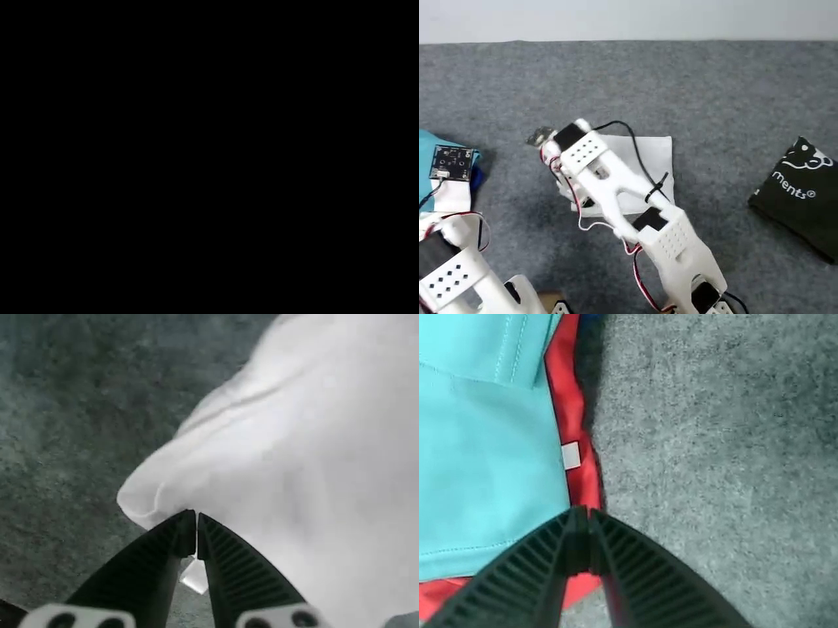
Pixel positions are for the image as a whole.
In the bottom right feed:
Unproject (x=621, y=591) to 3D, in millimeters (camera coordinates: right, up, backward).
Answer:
(-2, -26, -96)

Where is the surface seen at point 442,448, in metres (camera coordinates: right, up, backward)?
(-0.088, 0.011, -0.202)

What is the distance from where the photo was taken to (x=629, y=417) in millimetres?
232

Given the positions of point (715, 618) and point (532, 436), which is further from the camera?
point (532, 436)

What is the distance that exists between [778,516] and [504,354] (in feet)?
0.493

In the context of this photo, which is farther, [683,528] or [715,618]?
[683,528]

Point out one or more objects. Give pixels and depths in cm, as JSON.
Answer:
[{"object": "red shirt", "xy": [585, 454], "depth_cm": 23.1}, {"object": "teal shirt", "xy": [434, 434], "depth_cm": 19.8}]

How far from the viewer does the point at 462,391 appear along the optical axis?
187 millimetres

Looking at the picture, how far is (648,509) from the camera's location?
233 millimetres

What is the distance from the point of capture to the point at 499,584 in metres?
0.096

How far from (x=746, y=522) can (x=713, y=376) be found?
7.6cm

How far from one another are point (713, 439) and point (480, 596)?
0.156m

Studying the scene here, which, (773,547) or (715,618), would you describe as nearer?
(715,618)

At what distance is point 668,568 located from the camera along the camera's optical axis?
103mm

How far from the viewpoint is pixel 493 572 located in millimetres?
100

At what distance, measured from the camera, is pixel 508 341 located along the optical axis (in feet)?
0.583

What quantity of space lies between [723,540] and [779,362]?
9.3 centimetres

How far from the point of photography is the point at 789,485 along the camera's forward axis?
215 mm
